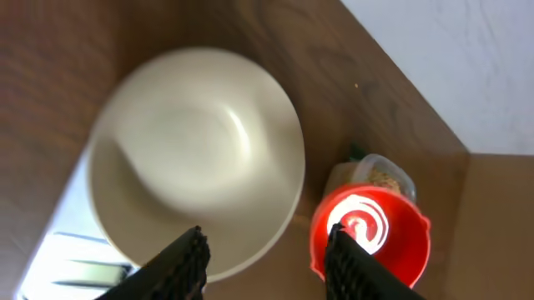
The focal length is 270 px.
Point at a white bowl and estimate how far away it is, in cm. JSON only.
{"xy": [197, 142], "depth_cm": 25.4}
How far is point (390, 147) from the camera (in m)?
0.53
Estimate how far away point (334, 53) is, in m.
0.42
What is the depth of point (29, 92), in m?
0.21
